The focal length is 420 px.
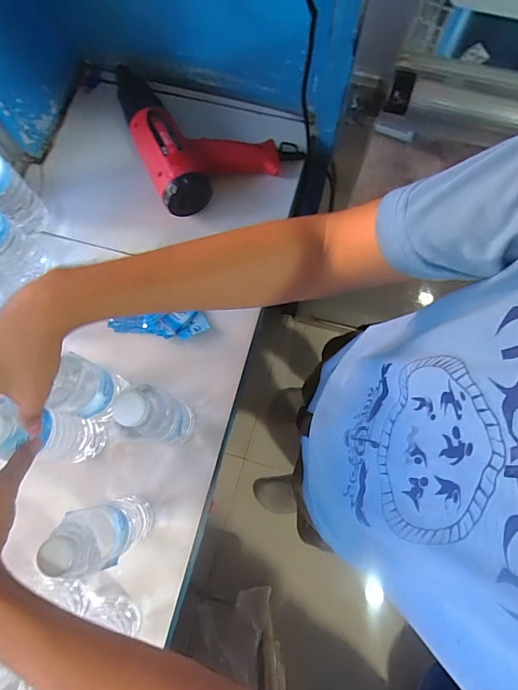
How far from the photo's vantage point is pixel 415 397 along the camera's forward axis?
13.47 inches

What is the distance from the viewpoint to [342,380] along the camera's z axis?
0.484 meters

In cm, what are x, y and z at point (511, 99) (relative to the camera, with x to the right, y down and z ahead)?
(30.4, -29.5, 51.5)

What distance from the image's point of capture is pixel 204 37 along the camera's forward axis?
25.99 inches

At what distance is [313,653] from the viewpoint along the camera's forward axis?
1.251 meters

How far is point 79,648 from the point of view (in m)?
0.290

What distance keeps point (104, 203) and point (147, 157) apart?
11.8 centimetres

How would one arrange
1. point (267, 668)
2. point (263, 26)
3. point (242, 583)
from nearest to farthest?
point (263, 26) < point (267, 668) < point (242, 583)

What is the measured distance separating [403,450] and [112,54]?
30.40 inches

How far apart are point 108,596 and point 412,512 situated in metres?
0.422

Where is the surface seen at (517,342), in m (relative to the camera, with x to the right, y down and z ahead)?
(0.147, -0.001, 0.239)

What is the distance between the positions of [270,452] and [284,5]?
1.198 m

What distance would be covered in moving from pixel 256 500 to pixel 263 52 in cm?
120.4

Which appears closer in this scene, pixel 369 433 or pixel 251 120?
pixel 369 433

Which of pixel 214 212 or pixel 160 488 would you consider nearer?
pixel 160 488

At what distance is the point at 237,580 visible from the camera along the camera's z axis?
1313mm

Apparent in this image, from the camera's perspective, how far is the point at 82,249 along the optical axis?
25.67 inches

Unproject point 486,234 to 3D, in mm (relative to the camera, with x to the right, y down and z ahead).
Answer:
(137, -66, 255)

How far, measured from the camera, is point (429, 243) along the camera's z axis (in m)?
0.279

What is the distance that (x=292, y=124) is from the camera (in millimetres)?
726

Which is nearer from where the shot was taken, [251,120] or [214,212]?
[214,212]

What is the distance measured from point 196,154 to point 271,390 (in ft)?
3.216

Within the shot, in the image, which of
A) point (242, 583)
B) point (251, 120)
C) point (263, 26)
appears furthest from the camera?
point (242, 583)
